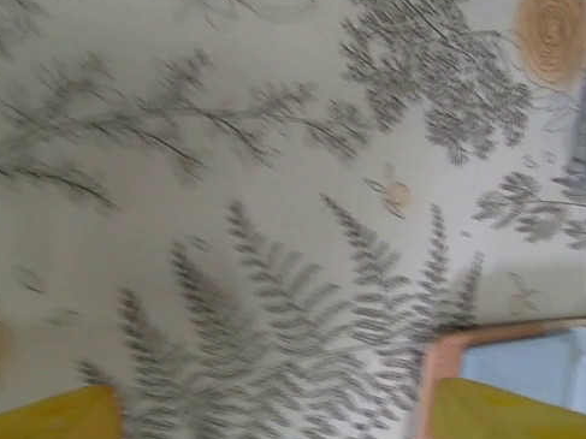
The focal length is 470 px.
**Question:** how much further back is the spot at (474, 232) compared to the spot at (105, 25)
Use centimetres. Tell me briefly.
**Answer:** By about 6 centimeters.

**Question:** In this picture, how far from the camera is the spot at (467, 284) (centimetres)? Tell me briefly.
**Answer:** Roughly 17 centimeters.

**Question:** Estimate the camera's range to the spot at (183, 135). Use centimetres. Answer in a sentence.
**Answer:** It's about 12 centimeters away.

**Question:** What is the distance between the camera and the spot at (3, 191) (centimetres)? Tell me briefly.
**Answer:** 11 centimeters, roughly.

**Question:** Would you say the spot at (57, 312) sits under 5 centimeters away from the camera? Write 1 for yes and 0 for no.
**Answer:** 0

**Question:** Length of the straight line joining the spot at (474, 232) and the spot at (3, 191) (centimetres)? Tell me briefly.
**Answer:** Close to 15 centimeters.

